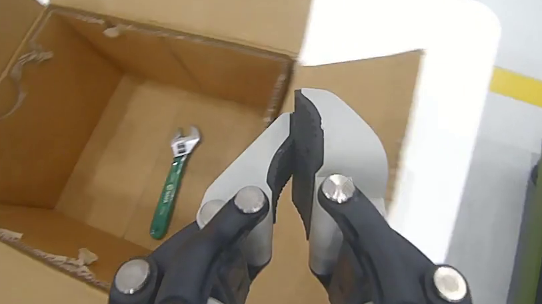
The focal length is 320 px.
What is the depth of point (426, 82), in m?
0.450
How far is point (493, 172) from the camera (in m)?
0.987
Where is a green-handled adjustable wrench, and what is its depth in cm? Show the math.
Location: (184, 143)
Edges: (151, 236), (187, 135)
Span in the image = sqrt((187 - 151)^2 + (236 - 135)^2) = 107 px
Physical span: about 13.5 cm
Depth = focal length * physical span / span in the image = 320 * 13.5 / 107 = 40.4 cm
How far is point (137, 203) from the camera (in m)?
0.423
